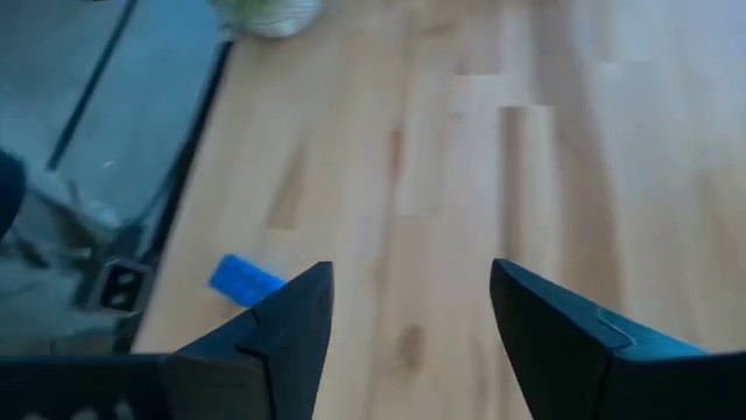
Question: How far vertically does the blue block near (246, 279) sit from the gripper's forward line, in the gripper's own frame?
Answer: 110 mm down relative to the gripper axis.

Question: Tell me whether the blue block near (246, 279) is left or right of the end effector.
Answer: From what I can see, left.

Question: I want to know how far the blue block near (246, 279) is from the camera.
Answer: The blue block near (246, 279) sits about 318 mm away.

